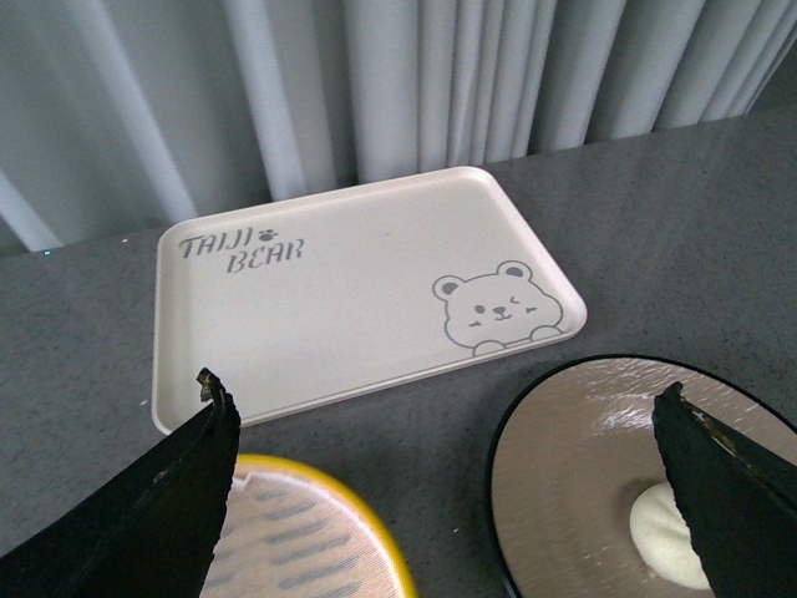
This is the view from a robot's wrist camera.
(1) how far ahead along the gripper direction is the beige plate near <577, 457>
Answer in centimeters.
Solution: 16.6
(2) For a straight-on approach to the beige plate near <577, 457>, what lateral and vertical repositioning does the gripper need first, in centimeters? Count right and up as positive.
Solution: (+11.5, -19.2)
